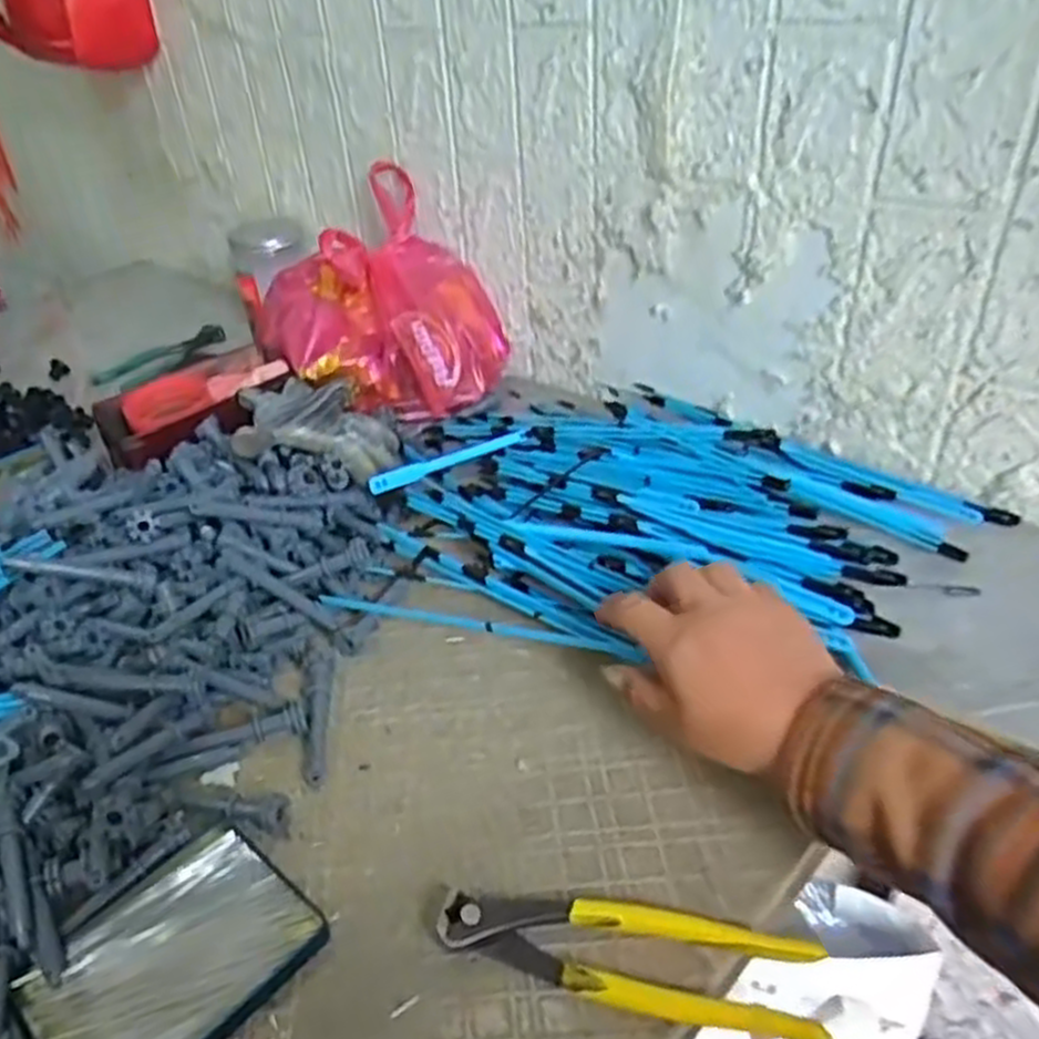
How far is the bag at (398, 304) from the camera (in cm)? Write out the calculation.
Edge pixels: (320, 232), (496, 385)
Actual span ~ 21.9 cm
Span in the image = sqrt((496 - 320)**2 + (385 - 232)**2) = 233 px
Focal length ~ 850 px
Distance from the camera = focal length * actual span / span in the image = 850 * 21.9 / 233 = 79.9 cm
